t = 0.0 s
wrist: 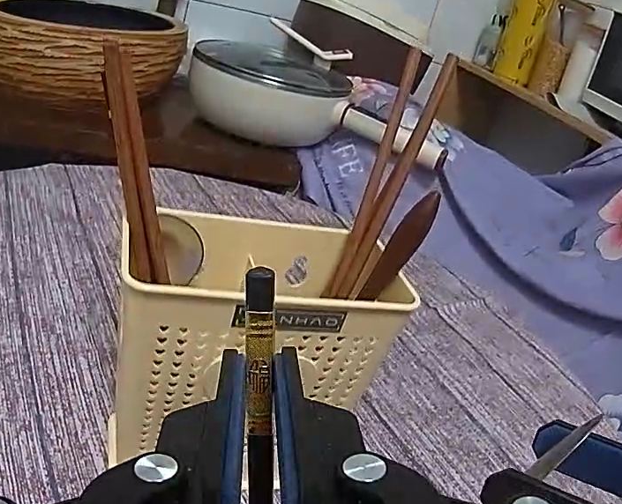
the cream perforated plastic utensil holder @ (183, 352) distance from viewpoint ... 238 mm
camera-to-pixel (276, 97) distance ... 804 mm
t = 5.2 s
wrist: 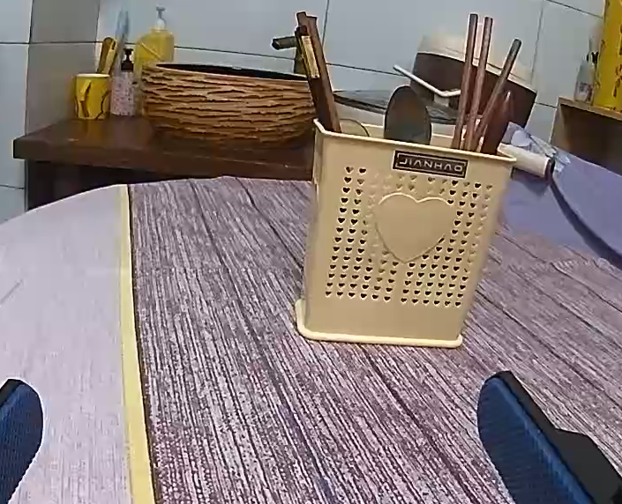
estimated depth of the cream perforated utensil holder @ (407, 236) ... 379 mm
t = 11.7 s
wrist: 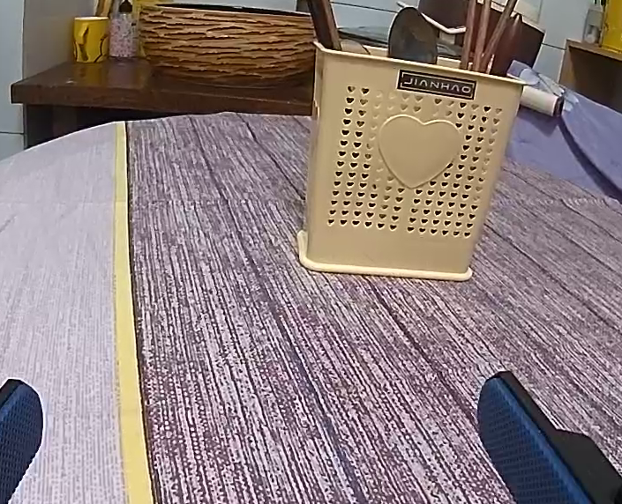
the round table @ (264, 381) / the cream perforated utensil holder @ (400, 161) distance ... 172 mm
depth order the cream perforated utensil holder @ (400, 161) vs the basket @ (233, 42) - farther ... the basket
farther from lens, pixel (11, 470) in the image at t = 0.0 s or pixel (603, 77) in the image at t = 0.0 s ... pixel (603, 77) in the image at t = 0.0 s
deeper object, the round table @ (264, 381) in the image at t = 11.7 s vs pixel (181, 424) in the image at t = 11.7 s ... the round table @ (264, 381) in the image at t = 11.7 s
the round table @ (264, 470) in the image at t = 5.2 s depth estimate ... 268 mm
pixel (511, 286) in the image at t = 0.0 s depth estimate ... 801 mm
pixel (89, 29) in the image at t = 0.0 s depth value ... 700 mm
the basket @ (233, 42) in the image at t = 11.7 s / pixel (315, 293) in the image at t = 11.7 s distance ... 675 mm
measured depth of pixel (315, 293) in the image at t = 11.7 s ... 360 mm
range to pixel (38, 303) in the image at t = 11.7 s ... 300 mm
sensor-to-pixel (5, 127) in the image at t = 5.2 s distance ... 947 mm
